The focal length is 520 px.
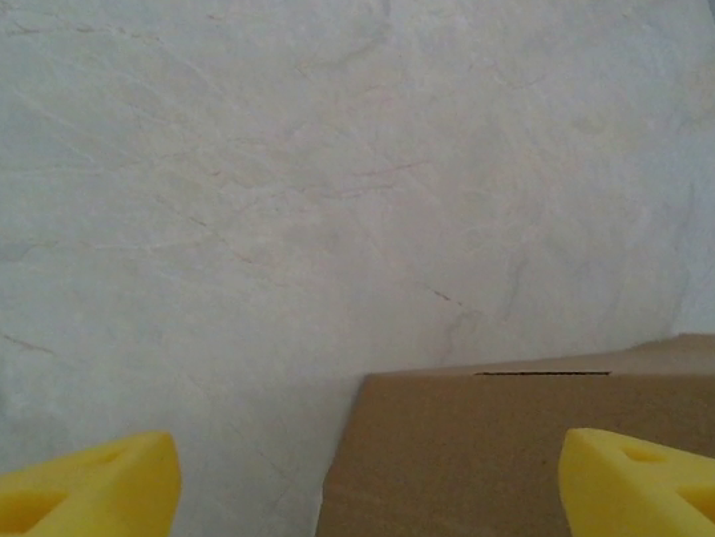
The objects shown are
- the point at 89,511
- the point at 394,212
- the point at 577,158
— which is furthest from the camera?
the point at 577,158

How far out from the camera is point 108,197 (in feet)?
0.487

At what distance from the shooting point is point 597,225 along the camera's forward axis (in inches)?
12.74

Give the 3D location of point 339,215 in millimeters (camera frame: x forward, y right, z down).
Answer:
(199, -7, -20)

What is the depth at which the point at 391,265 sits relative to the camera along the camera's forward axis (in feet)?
0.691

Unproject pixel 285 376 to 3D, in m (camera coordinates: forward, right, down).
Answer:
(0.172, -0.024, 0.035)

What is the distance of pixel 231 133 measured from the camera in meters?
0.177

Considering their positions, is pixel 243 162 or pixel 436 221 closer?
pixel 243 162

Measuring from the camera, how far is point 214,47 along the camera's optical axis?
0.179 metres

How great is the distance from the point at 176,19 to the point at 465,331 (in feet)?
0.542

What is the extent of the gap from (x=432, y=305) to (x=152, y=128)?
12.7cm

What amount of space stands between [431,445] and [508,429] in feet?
0.084

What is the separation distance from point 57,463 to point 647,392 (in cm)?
11.1

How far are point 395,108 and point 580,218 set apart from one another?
0.150 metres

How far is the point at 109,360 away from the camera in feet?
0.462

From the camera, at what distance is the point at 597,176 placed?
1.106 ft

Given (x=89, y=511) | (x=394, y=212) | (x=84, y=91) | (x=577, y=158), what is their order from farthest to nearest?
(x=577, y=158) > (x=394, y=212) > (x=84, y=91) > (x=89, y=511)

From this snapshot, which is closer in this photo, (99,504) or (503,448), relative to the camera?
(99,504)

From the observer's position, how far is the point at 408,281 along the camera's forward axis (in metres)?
0.215

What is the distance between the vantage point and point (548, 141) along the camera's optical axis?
306mm

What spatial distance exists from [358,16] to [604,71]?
0.784 feet

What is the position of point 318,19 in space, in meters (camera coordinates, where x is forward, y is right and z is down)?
(0.212, -0.016, -0.102)

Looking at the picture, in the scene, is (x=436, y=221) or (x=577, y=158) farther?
(x=577, y=158)
